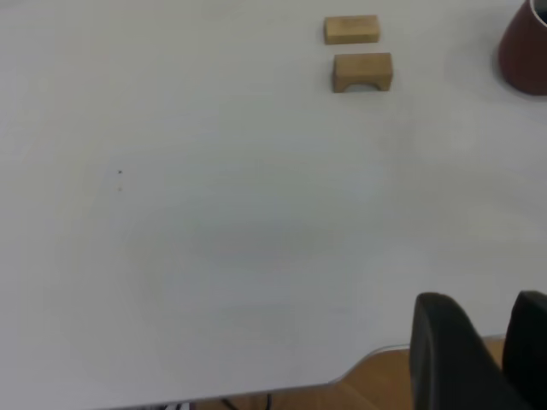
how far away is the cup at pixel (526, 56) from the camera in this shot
Estimated at 0.536 metres.

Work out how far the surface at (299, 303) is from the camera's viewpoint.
Roughly 0.481 metres.

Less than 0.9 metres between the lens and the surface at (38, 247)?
yep

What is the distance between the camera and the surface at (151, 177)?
The surface at (151, 177) sits about 0.545 metres away.

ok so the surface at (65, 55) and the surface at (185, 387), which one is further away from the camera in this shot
The surface at (65, 55), I'd say.

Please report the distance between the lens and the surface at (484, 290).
0.482 metres, roughly.

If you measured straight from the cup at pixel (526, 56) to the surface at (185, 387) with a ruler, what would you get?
The distance is about 0.460 metres.

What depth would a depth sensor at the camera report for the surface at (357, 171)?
Maybe 0.542 metres.

